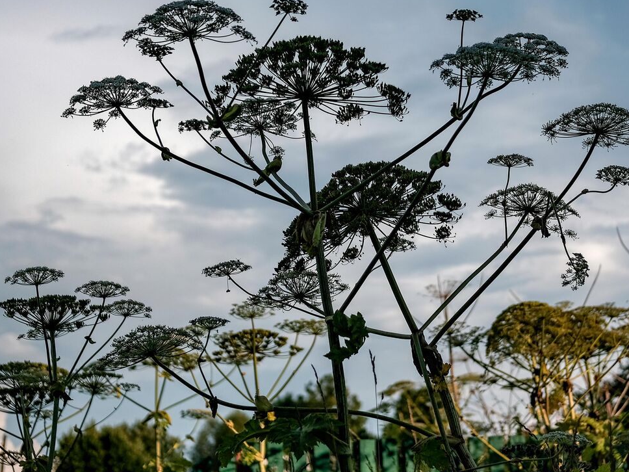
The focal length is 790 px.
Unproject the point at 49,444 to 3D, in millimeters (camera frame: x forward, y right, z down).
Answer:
(6367, -2109, 1661)

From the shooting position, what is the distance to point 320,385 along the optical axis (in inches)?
164

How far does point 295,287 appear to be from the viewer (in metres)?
5.58

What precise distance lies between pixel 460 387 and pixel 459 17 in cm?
580

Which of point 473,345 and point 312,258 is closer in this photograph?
point 312,258

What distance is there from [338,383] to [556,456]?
1.43 m

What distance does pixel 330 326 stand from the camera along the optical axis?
14.9 ft

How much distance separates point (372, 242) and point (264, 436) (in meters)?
1.58

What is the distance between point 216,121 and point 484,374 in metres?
5.61

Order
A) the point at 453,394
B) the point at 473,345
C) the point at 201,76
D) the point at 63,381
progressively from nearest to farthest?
the point at 201,76 → the point at 63,381 → the point at 473,345 → the point at 453,394

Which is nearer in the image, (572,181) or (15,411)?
(572,181)

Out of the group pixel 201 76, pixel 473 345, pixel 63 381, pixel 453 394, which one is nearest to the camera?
pixel 201 76

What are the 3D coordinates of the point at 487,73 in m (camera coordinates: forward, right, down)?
(4.94, 1.10, -1.03)

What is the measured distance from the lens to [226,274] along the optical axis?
233 inches

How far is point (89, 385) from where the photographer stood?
25.2 ft

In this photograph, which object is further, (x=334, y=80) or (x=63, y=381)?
(x=63, y=381)

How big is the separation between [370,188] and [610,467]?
7.65 feet

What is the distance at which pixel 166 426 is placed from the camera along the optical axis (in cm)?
959

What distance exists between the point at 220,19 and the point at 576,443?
3.39 meters

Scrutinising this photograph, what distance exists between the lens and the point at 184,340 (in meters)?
5.68

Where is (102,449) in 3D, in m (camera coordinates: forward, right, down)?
(33.26, -8.85, 8.92)

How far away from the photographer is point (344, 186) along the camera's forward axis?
209 inches

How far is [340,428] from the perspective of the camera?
4.64 metres
